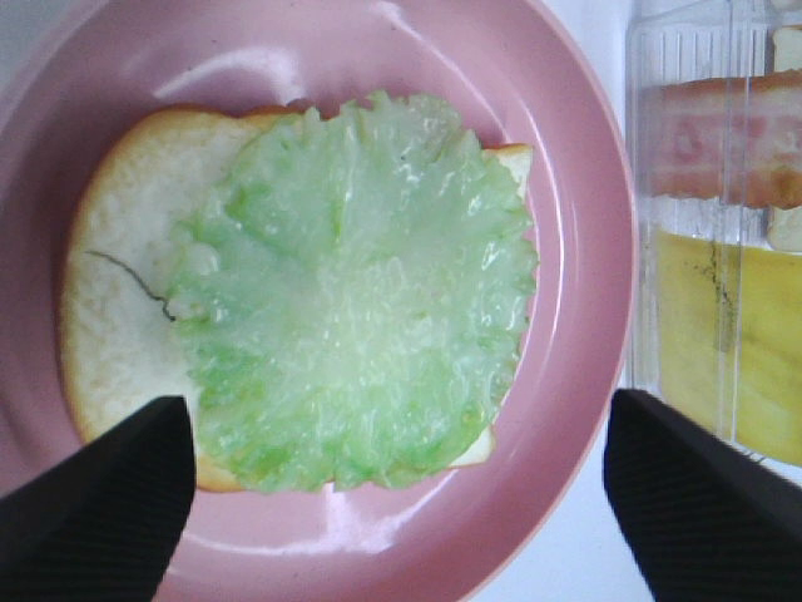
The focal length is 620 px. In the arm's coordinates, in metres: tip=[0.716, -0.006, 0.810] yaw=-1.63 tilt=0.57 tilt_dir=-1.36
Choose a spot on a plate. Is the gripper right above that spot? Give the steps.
Plate: pixel (118, 62)
Where the gripper would land: (295, 357)
Error right in the image ≈ -0.034 m
Error up in the image ≈ 0.072 m
Image right, in the arm's axes = (cos(yaw), sin(yaw)) = (cos(-1.63), sin(-1.63)) = (-0.059, -0.998)
Image up, in the arm's axes = (-sin(yaw), cos(yaw)) = (0.998, -0.059)
Move = error right × image right + error up × image up = -0.034 × (-0.059, -0.998) + 0.072 × (0.998, -0.059) = (0.074, 0.030) m
Goal = tip + move = (0.716, -0.006) + (0.074, 0.030) = (0.790, 0.024) m
Length of the move = √(0.074² + 0.030²) = 0.080 m
Lined up (within 0.02 m)? 0.080 ≥ 0.02, so no
